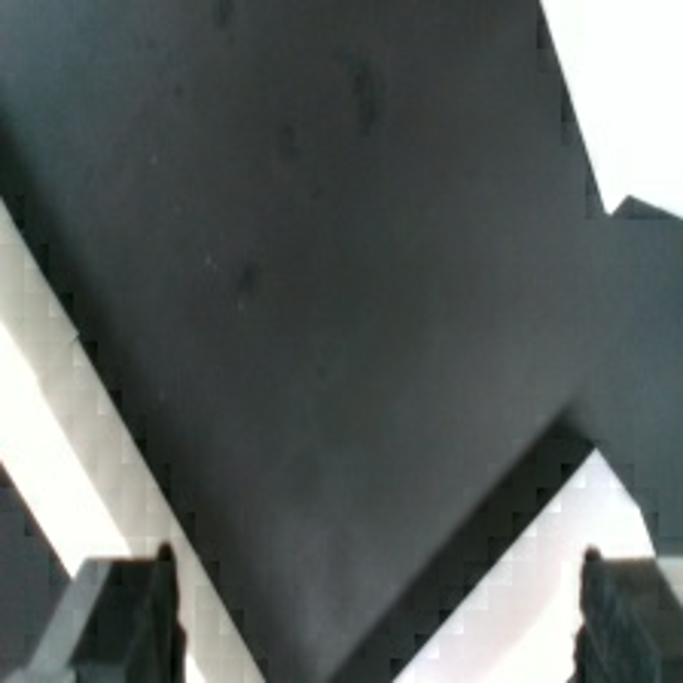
(1) The surface at <13, 483> is how far from the camera, in m? Digits only.
Solution: 0.196
(2) 0.1 m: is the surface at <614, 269> farther than that from the camera? Return a boolean.
Solution: True
(3) In this picture, how far from the camera is the surface at <571, 56>, in m? Digits only.
Solution: 0.177
(4) Please give distance of the surface at <13, 483> from the surface at <571, 56>. Report lengths in m. Digits only.
Solution: 0.237
(5) Between the surface at <129, 544> and the surface at <324, 56>, what's the distance, in m? Digits only.
Solution: 0.122
(6) Find the depth of the surface at <367, 218>. Report lengths in m. Digits only.
Solution: 0.187
(7) is the surface at <324, 56> further away than 0.3 m from cam
Return a boolean.
Solution: False
